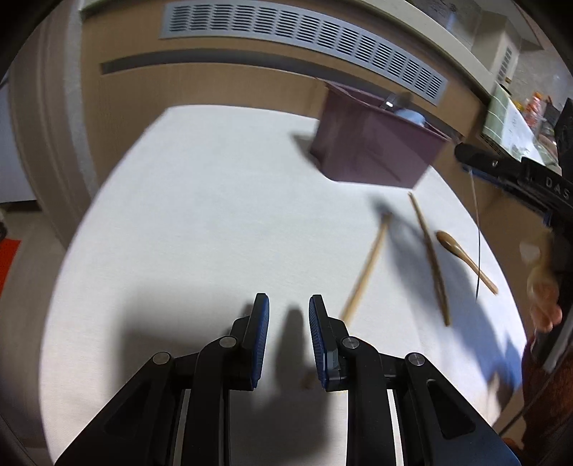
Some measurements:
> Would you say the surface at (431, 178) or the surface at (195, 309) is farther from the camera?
the surface at (431, 178)
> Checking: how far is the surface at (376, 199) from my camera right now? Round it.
~26 cm
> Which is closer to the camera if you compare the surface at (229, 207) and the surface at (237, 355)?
the surface at (237, 355)
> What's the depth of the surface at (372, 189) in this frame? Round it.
~27 cm
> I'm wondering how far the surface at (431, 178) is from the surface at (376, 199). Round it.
~24 cm
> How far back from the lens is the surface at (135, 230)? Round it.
~15 cm
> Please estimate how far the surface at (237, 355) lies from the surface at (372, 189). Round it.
~26 cm
